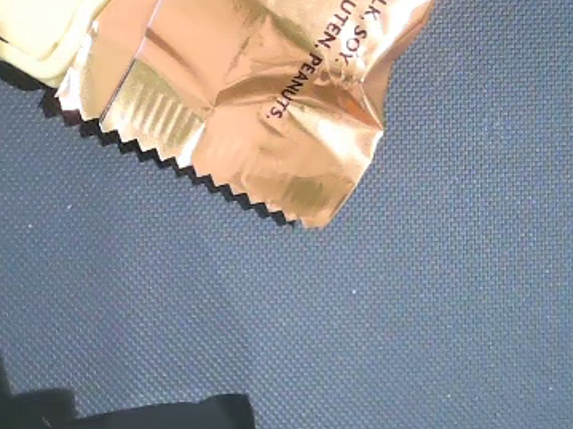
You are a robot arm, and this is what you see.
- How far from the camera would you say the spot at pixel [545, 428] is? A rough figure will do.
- 15 cm
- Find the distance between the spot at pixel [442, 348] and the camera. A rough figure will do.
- 15 cm
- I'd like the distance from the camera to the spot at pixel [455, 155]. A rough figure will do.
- 15 cm
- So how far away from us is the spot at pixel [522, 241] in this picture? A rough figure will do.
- 15 cm
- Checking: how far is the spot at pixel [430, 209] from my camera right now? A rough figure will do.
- 15 cm
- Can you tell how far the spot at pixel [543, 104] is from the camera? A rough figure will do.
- 15 cm
